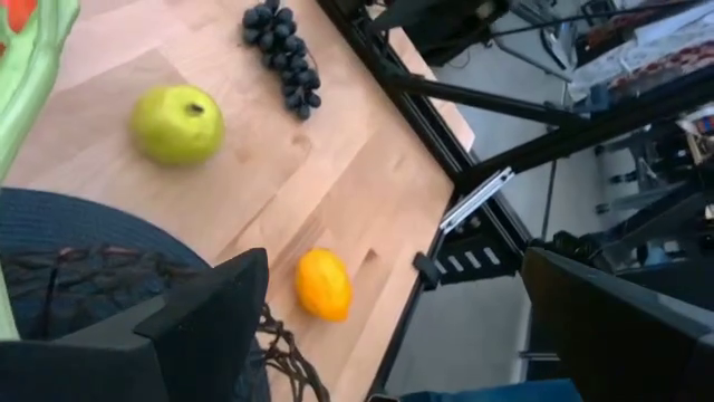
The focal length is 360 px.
How wide is the yellow lemon at (324, 285), so I know how far to open the claw?
(A) 1.5 cm
(B) 2.3 cm
(C) 3.6 cm
(D) 5.6 cm
(D)

Any idea how far the yellow lemon at (324, 285) is from the yellow-green round fruit at (176, 117)?
(A) 35.2 cm
(B) 20.0 cm
(B)

How far away does the yellow lemon at (324, 285) sit from the point where this was shot?
(A) 36.0 cm
(B) 21.3 cm
(A)

